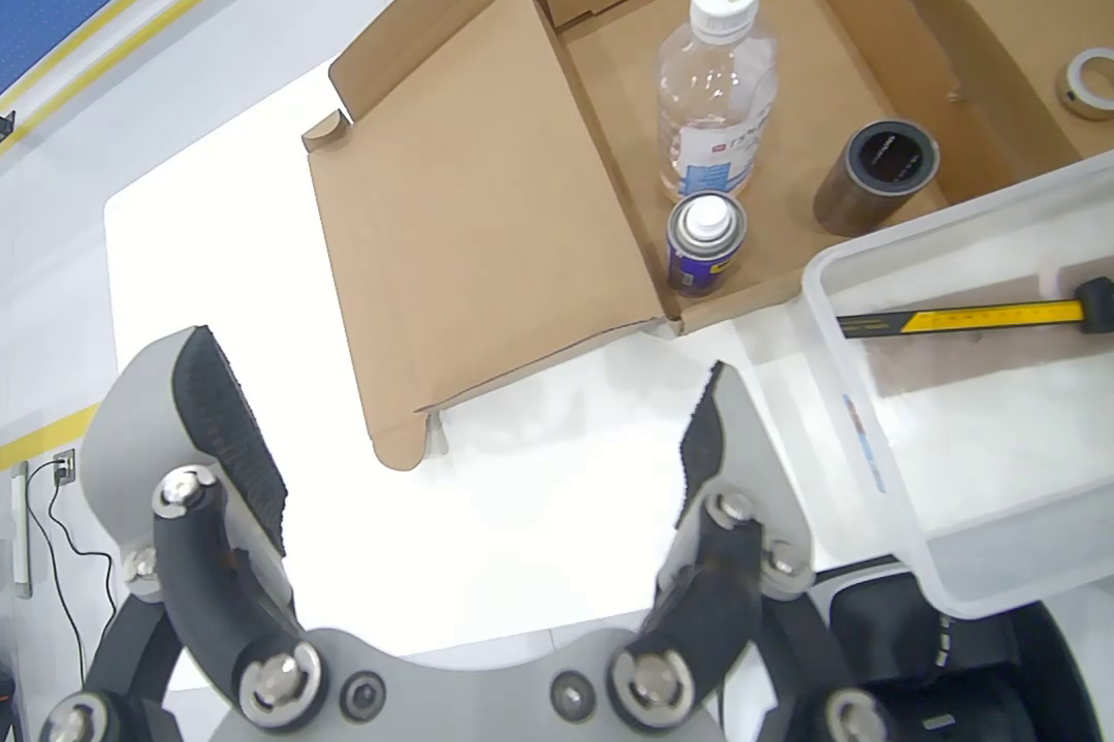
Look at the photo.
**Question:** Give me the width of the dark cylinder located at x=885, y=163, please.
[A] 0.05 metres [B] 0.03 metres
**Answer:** A

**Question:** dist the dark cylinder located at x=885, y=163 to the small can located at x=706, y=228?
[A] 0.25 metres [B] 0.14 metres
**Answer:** B

